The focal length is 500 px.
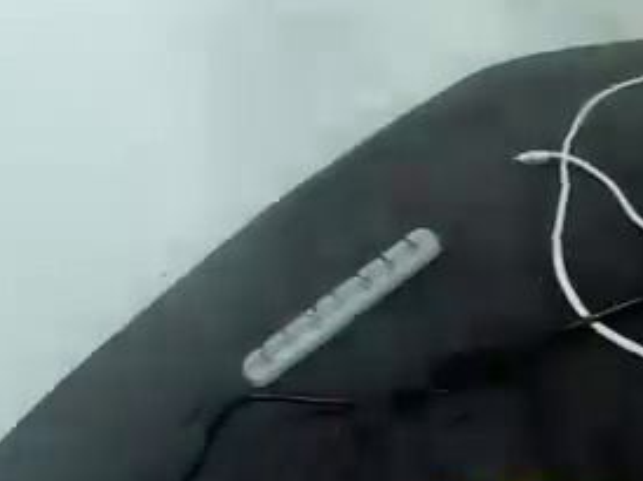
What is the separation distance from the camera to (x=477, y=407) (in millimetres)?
164

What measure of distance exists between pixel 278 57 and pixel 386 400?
45.2 centimetres

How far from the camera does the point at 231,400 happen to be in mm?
275

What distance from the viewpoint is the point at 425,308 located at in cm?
23.6

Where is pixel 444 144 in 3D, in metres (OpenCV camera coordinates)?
(0.108, -0.088, 0.435)

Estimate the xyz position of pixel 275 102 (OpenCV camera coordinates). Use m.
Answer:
(-0.059, -0.157, 0.560)

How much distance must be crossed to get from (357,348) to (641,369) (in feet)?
0.458

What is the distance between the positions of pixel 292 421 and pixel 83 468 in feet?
0.737

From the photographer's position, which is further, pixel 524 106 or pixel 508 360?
pixel 524 106

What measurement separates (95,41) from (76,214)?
0.617ft

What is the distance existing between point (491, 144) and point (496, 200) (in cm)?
10.3

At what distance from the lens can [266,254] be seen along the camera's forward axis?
1.489 feet

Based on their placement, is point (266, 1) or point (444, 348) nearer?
point (444, 348)

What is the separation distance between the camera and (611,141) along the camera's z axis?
0.873 ft

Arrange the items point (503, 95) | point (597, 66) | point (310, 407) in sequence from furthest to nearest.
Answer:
1. point (503, 95)
2. point (597, 66)
3. point (310, 407)

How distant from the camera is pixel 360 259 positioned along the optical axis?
326 mm

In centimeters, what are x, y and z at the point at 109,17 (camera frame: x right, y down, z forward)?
(-25.6, -24.2, 48.3)

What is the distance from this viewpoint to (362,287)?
272 mm

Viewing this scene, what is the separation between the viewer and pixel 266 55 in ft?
1.783

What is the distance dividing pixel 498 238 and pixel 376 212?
0.143 metres

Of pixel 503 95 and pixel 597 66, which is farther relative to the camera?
pixel 503 95

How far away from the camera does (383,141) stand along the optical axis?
56.6 cm

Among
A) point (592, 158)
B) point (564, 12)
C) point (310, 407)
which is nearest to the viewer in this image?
point (310, 407)
